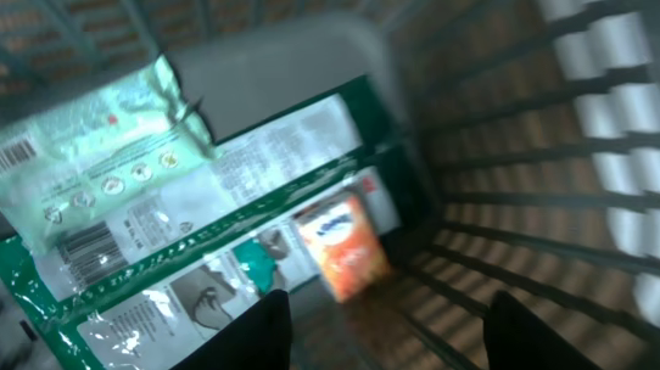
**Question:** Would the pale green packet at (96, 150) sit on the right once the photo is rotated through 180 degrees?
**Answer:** yes

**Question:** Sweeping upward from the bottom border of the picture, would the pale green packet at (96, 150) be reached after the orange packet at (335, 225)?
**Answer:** yes

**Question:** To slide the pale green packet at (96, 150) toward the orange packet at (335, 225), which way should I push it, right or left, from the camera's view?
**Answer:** right

